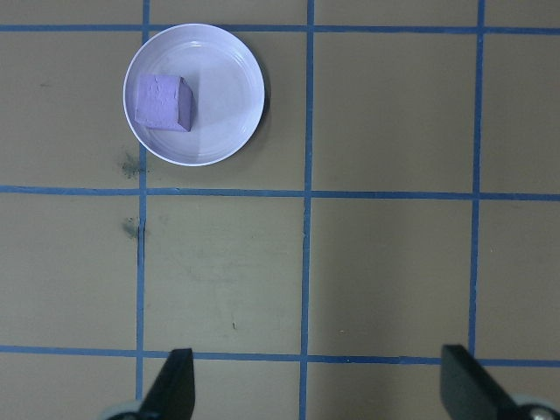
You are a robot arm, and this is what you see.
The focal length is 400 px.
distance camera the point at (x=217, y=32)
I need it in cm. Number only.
56.8
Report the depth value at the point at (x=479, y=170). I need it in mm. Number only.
579
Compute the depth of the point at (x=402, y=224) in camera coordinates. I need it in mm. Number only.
582
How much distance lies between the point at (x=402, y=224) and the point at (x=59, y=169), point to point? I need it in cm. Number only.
50.8
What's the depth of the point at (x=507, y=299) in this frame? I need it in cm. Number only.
57.8
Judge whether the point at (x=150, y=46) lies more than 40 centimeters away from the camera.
Yes.
